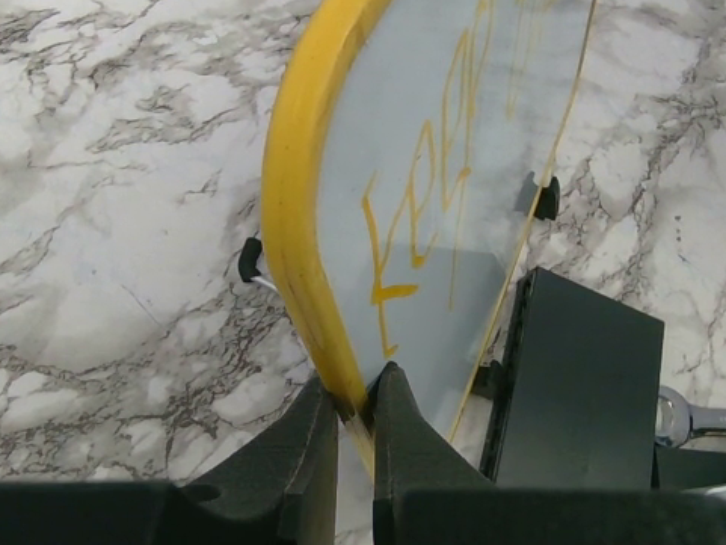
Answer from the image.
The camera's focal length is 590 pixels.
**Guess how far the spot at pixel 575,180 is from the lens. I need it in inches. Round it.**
17 in

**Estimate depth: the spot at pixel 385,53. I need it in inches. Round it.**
4 in

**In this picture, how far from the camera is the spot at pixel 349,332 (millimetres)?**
109 mm

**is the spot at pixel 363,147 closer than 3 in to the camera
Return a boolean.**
False

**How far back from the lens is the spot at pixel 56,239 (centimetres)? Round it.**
32 cm

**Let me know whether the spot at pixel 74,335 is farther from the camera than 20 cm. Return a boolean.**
True

